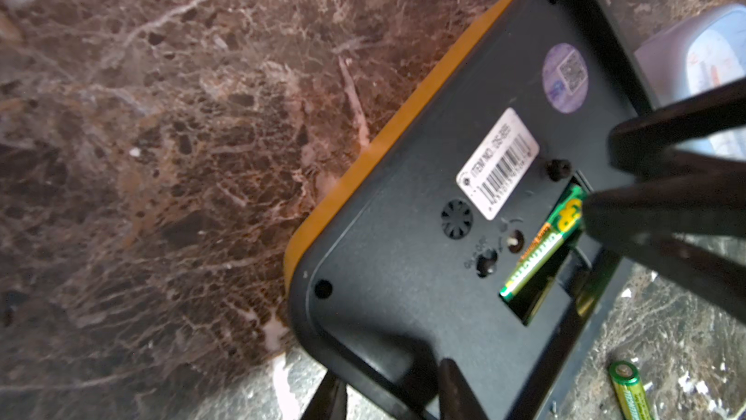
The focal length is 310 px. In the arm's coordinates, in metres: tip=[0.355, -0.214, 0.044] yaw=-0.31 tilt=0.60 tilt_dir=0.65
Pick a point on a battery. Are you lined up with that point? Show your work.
Battery: at (623, 371)
Going straight down, the gripper lands at: (389, 376)
Error right in the picture ≈ 0.152 m
Error up in the picture ≈ -0.039 m
Picture right, in the arm's axes = (cos(yaw), sin(yaw)) = (cos(-0.31), sin(-0.31)) = (0.952, -0.305)
Picture up, in the arm's axes = (-sin(yaw), cos(yaw)) = (0.305, 0.952)
Move = error right · picture right + error up · picture up = 0.152 · (0.952, -0.305) + (-0.039) · (0.305, 0.952) = (0.133, -0.083) m
Goal = tip + move = (0.355, -0.214) + (0.133, -0.083) = (0.488, -0.297) m
Length of the move = √(0.133² + (-0.083)²) = 0.157 m
Lined up (within 0.02 m)? 0.157 ≥ 0.02, so no
